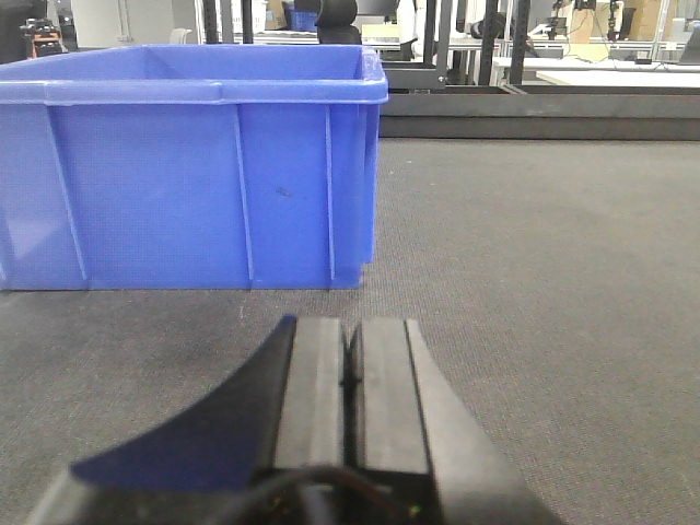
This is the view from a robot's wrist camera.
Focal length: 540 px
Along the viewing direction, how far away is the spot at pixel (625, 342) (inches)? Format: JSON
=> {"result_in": 15}
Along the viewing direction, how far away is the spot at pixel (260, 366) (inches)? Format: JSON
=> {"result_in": 4}
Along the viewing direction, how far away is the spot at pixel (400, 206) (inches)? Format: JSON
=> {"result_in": 25}
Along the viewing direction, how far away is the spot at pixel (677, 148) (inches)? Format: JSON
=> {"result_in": 37}
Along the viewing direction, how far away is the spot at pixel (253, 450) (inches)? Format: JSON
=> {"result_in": 3}
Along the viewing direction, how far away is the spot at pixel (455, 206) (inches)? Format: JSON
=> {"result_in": 26}
